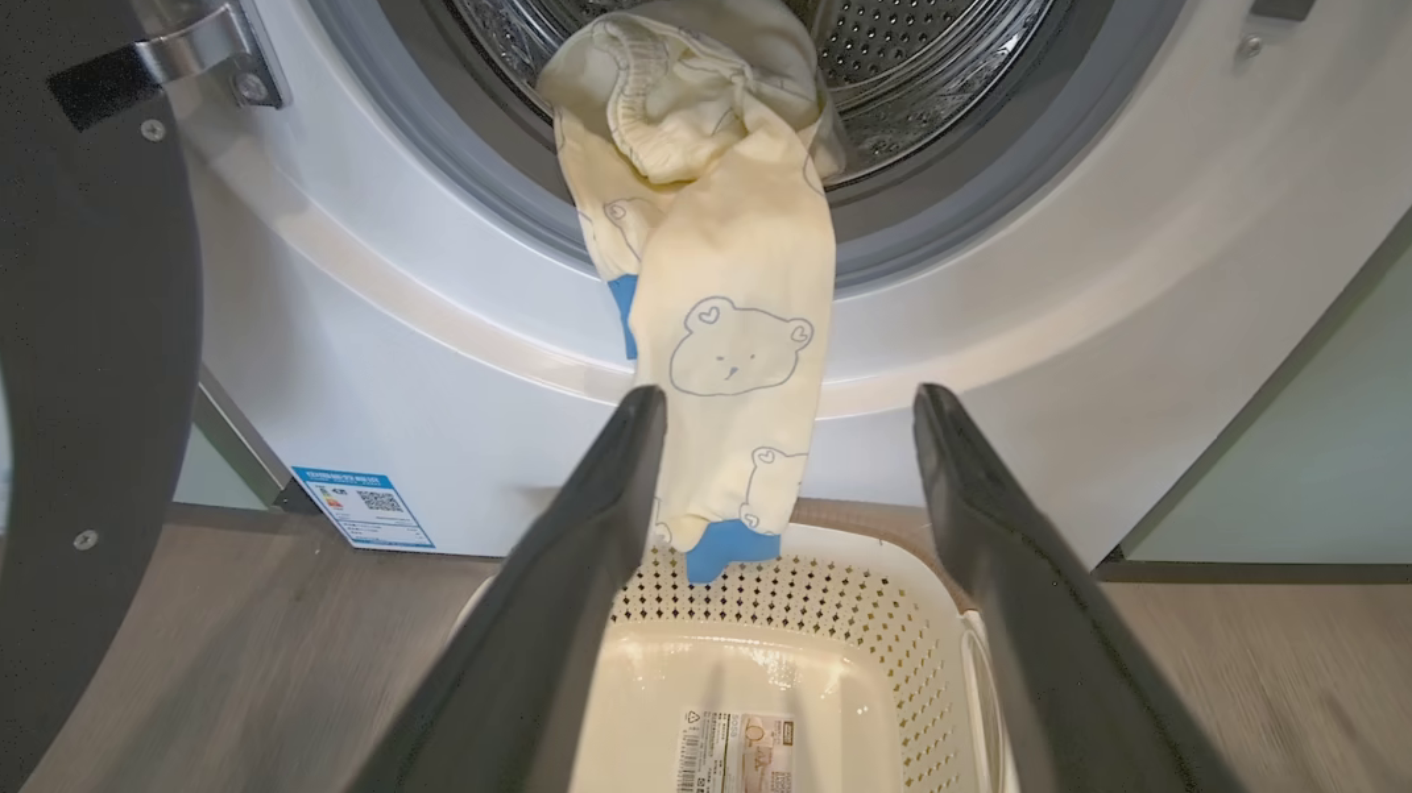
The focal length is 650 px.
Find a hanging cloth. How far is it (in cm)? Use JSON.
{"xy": [729, 298], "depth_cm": 30.7}
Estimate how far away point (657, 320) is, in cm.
29.8
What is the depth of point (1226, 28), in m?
0.232
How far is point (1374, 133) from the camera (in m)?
0.240
